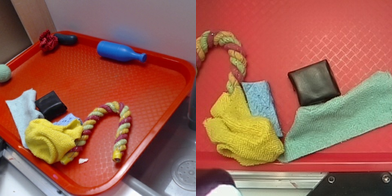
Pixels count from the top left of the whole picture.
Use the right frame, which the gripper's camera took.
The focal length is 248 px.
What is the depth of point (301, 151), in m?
0.286
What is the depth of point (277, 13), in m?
0.310
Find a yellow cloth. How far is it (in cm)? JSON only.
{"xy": [243, 130], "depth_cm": 27.4}
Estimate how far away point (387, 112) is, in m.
0.292
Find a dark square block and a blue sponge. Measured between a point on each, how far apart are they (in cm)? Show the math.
Dark square block: at (312, 81), depth ≈ 28.6 cm
Blue sponge: at (263, 103), depth ≈ 28.4 cm
Offset in the image plane ≈ 6.2 cm
Depth offset = 28.6 - 28.4 = 0.2 cm
Distance = √(offset in the image plane² + depth offset²) = √(6.2² + 0.2²) = 6.2 cm
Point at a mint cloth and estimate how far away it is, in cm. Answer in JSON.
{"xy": [348, 116], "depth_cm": 29.1}
